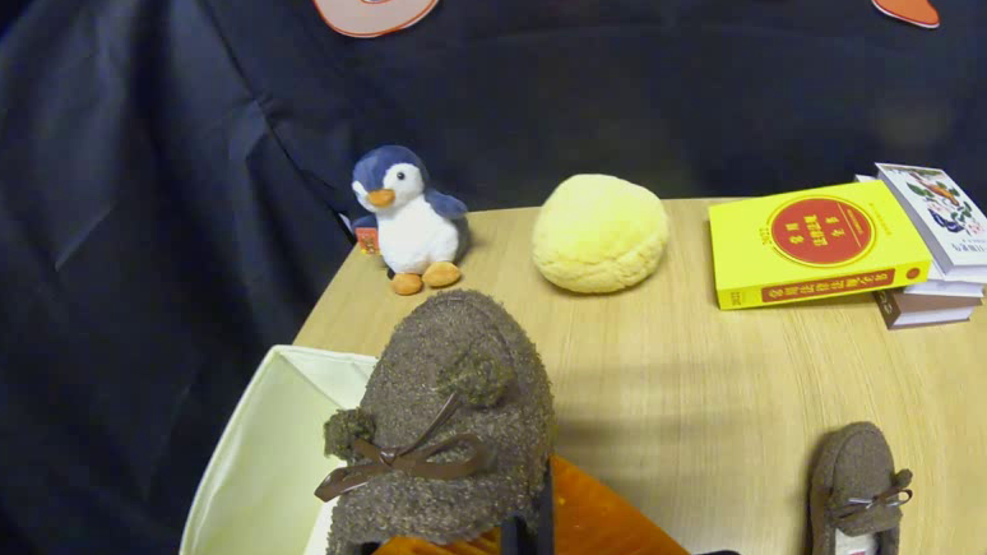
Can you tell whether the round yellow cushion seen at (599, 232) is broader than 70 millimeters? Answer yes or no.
Yes

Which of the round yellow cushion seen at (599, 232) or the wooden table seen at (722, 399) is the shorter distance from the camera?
The wooden table

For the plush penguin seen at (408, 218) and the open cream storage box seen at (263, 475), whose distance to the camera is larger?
The plush penguin

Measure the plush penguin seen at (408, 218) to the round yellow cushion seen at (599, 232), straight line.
Roughly 0.262 meters

